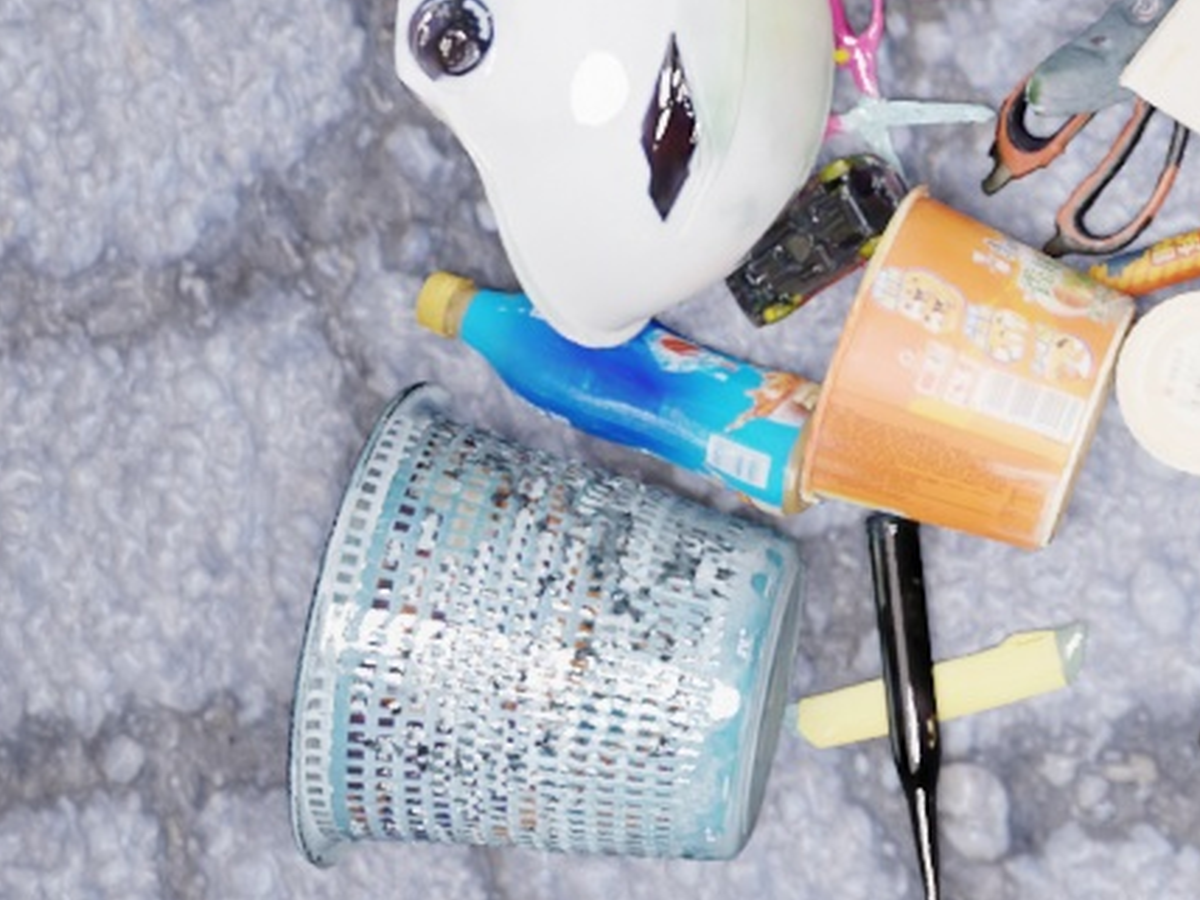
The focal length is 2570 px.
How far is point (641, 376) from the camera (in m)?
1.207
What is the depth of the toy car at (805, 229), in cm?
122.3
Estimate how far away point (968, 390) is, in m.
1.091
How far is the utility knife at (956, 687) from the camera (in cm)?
121.2
